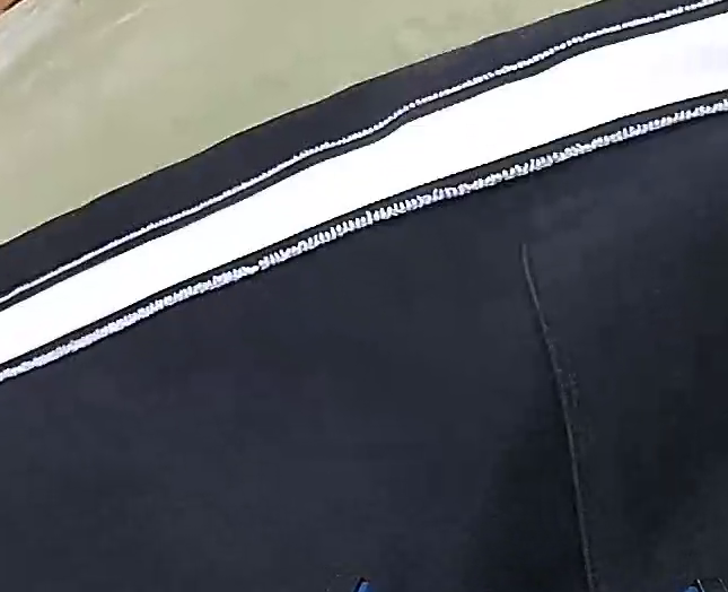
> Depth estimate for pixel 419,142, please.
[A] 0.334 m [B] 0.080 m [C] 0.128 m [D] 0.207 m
D
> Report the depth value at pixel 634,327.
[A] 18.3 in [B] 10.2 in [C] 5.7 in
C
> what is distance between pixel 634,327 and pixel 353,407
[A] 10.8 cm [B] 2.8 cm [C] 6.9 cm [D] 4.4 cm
C
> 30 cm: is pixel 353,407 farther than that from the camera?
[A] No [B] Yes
A
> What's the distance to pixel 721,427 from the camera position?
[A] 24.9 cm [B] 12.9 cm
B
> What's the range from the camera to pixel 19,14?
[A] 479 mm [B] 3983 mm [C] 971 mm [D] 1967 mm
C
